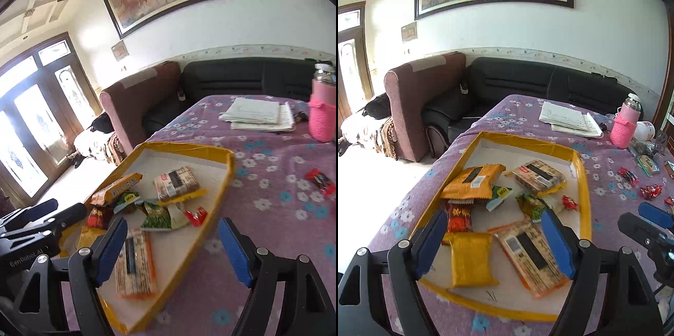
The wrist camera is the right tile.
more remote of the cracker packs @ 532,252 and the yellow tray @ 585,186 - the yellow tray
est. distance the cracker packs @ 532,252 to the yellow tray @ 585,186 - 15 cm
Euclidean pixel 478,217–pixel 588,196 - 18 cm
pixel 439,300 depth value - 14 cm
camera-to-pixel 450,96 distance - 126 cm
